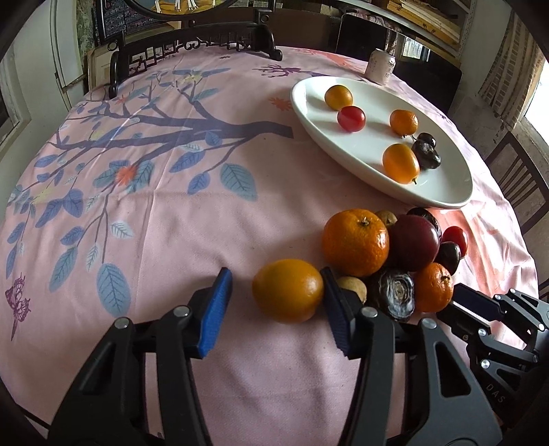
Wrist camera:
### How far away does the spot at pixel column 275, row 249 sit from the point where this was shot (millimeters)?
140 millimeters

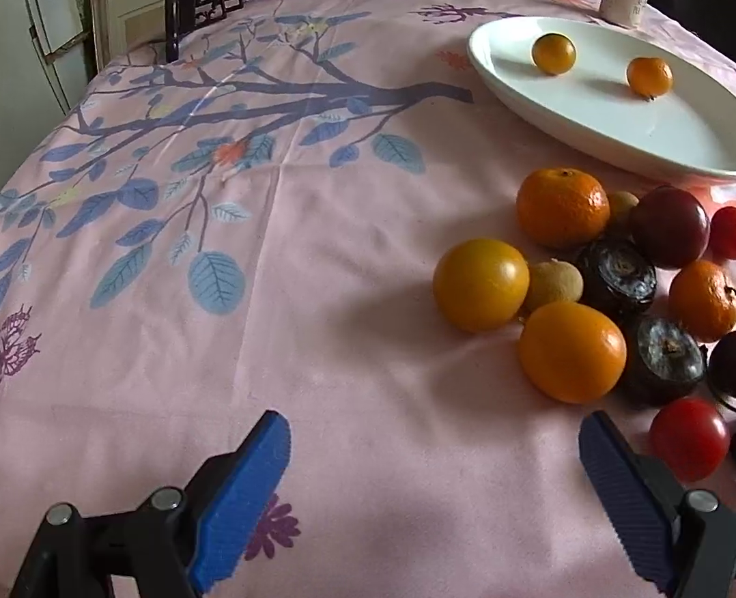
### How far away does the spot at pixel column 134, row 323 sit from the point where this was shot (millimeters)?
183 millimeters

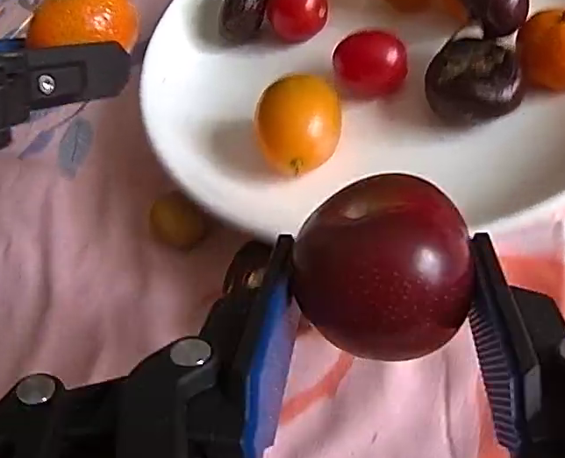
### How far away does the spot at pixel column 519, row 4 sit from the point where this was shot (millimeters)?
187 millimeters

